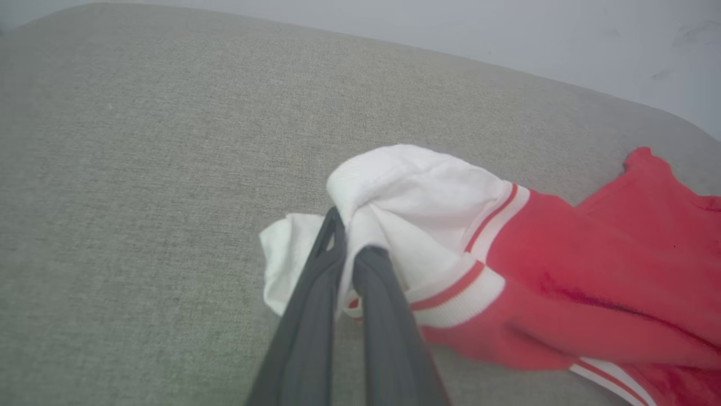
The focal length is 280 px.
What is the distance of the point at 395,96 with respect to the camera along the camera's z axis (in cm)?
26.9

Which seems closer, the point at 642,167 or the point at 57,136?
the point at 57,136

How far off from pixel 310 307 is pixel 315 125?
6.89 inches

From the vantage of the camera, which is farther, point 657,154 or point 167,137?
point 657,154

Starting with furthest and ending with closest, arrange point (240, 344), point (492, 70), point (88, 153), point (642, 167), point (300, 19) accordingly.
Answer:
point (300, 19) → point (492, 70) → point (642, 167) → point (88, 153) → point (240, 344)

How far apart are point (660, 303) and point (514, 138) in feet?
0.53

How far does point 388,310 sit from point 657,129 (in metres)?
0.53

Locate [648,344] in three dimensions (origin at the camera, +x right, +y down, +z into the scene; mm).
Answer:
(164, 85, 143)

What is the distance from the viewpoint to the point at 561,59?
0.58 m

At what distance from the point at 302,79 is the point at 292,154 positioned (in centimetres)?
10.5

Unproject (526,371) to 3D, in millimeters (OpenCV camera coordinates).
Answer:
(91, 95, 143)

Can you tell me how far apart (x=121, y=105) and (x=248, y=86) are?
0.306 ft

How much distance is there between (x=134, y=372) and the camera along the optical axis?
0.11 m

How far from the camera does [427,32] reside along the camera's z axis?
540 millimetres

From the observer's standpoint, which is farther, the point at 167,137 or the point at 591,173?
the point at 591,173

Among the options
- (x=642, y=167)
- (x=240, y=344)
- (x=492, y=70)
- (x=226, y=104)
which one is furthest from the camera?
(x=492, y=70)

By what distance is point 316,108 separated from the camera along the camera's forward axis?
232 millimetres

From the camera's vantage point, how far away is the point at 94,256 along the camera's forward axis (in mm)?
133

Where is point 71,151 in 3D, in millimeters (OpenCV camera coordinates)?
(-180, -27, 166)

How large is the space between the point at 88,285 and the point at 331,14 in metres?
0.55

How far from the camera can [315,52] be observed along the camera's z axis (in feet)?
1.01

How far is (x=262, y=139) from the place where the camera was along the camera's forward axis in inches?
7.83

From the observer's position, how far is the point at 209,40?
0.29 m
